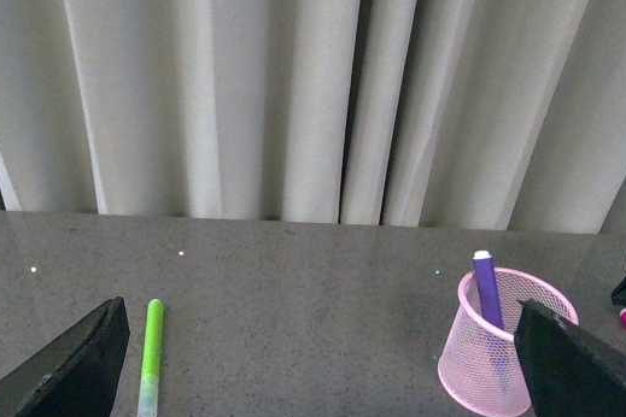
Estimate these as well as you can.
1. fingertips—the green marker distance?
36.8cm, roughly.
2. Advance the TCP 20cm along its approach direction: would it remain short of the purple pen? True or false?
true
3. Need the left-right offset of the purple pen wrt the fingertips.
That's 16.6cm right.
